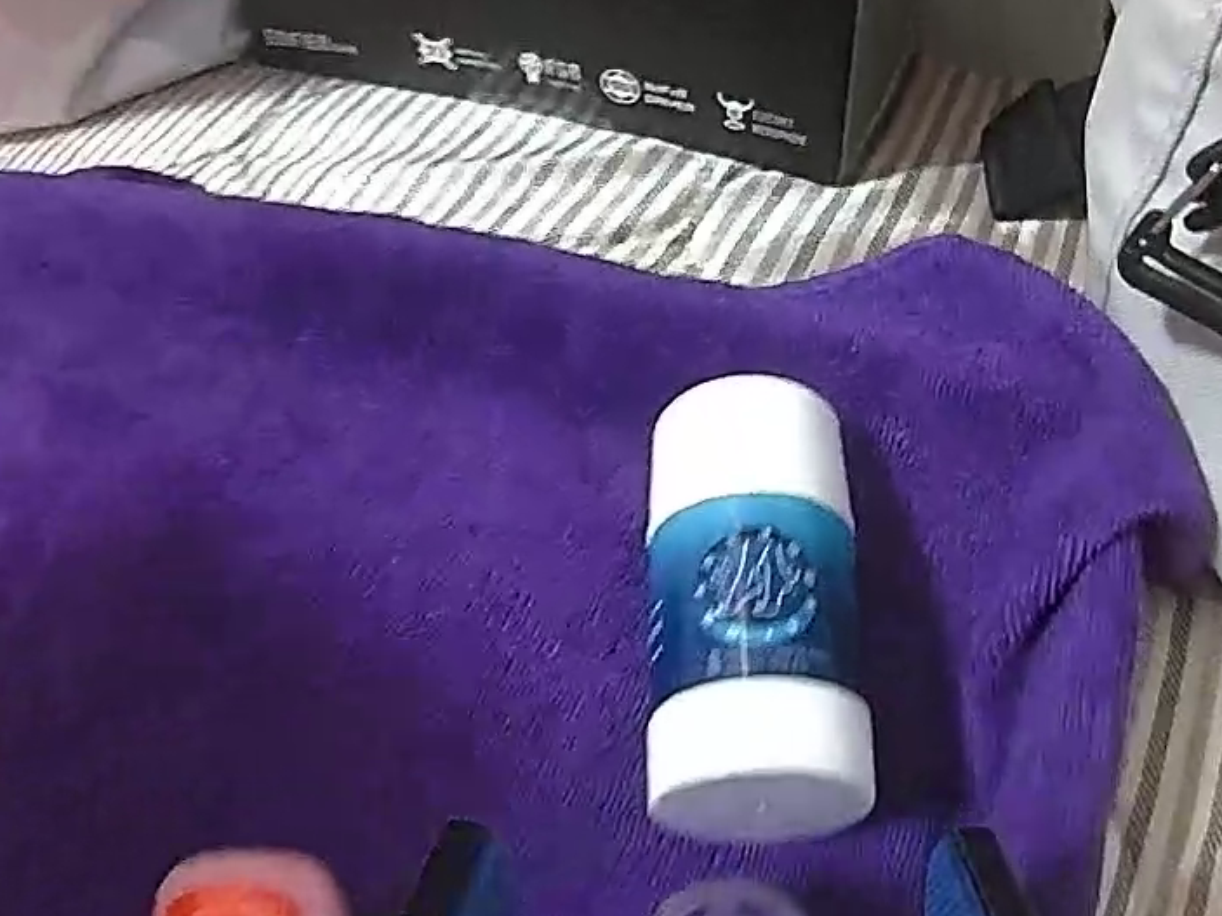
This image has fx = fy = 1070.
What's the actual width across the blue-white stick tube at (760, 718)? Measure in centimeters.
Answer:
3.3 cm
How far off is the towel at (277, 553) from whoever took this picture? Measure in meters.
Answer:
0.211 m
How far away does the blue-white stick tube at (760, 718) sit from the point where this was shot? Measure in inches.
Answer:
6.1 in
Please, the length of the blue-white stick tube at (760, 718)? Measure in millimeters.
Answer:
81 mm
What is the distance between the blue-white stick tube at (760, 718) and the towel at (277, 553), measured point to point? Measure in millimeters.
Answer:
116 mm
